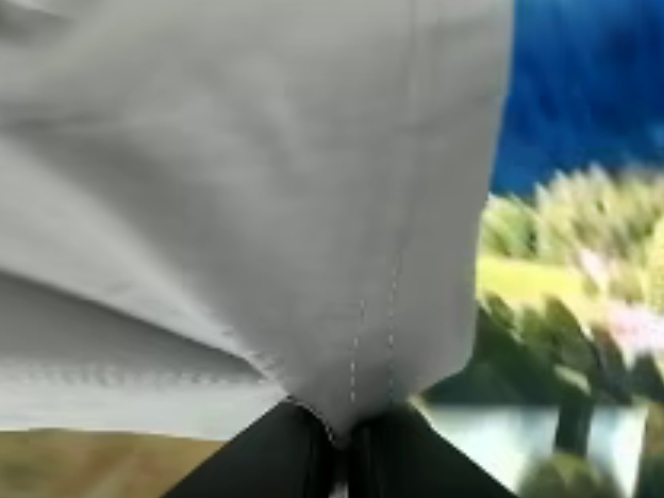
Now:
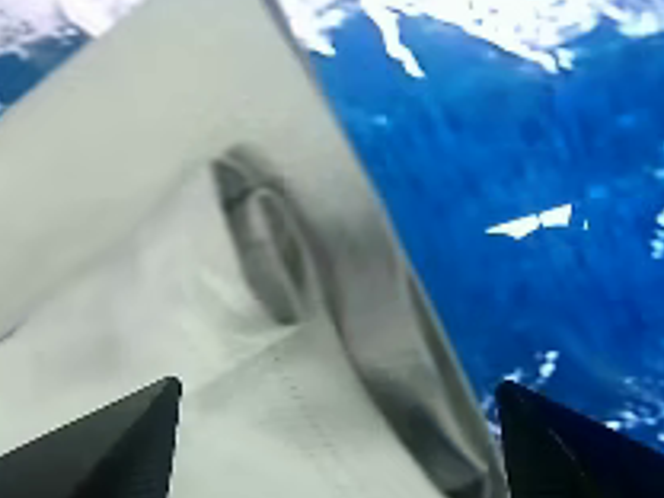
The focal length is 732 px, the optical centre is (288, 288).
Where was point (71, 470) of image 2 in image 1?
on the gripper
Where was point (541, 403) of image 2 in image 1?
on the gripper
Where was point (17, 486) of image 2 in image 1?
on the gripper
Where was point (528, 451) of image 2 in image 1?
on the gripper
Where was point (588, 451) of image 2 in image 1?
on the gripper
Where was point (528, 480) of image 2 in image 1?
on the gripper
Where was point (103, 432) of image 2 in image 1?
on the gripper
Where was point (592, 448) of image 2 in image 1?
on the gripper
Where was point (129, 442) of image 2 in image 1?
on the gripper
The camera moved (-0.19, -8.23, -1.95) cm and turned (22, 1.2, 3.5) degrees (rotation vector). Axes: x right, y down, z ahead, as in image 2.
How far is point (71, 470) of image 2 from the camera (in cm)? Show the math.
Same point in image 1: it moves with the camera, so can't triangulate
Estimated depth: about 11.8 cm
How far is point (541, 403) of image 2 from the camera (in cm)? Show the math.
Same point in image 1: it moves with the camera, so can't triangulate
Estimated depth: about 15.3 cm
